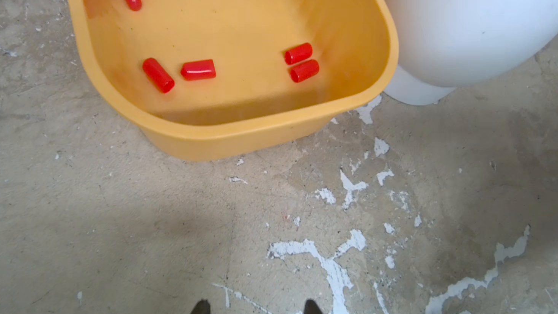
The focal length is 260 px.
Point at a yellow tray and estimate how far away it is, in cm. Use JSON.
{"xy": [232, 4], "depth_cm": 20.6}
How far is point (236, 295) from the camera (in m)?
0.153
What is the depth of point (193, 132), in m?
0.104
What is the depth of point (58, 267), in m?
0.138
